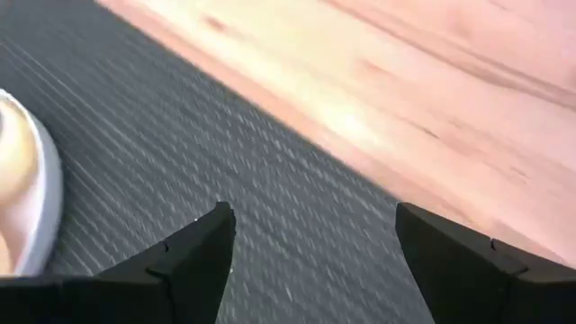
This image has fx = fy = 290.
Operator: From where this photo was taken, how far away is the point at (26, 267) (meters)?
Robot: It's about 0.18m away.
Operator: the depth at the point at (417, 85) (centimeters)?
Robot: Roughly 18cm.
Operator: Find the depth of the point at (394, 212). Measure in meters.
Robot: That's 0.16m.
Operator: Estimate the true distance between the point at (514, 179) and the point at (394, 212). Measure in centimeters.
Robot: That's roughly 6cm.
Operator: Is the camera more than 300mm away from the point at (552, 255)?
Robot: No
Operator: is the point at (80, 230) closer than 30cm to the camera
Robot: Yes
